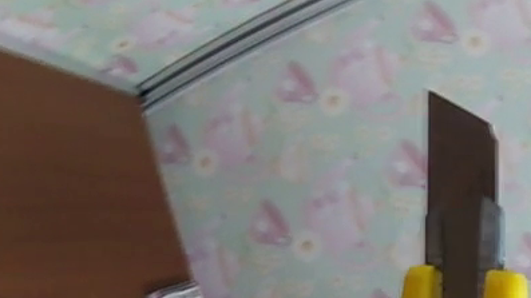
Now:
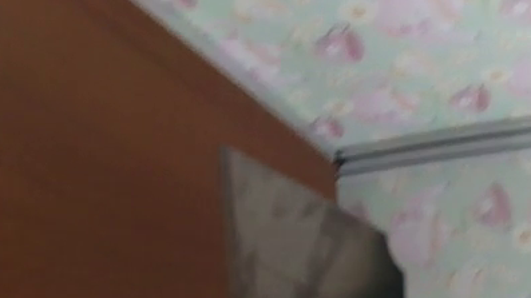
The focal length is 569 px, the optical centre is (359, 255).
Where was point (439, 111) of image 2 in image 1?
[217, 14]
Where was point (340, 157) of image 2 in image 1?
[142, 89]
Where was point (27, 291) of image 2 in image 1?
out of view
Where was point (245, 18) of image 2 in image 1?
out of view
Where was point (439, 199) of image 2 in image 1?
[243, 95]
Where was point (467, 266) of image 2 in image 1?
[288, 146]
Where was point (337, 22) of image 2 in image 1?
out of view
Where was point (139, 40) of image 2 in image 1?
out of view
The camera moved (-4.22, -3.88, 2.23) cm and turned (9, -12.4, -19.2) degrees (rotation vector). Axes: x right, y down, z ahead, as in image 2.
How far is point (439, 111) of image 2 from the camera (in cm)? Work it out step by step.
In image 1: (217, 14)
Lens distortion: too large to triangulate
Depth by eye ~ 70.1 cm
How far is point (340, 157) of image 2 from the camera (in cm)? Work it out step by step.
In image 1: (142, 89)
Lens distortion: too large to triangulate
Depth by eye ~ 80.5 cm
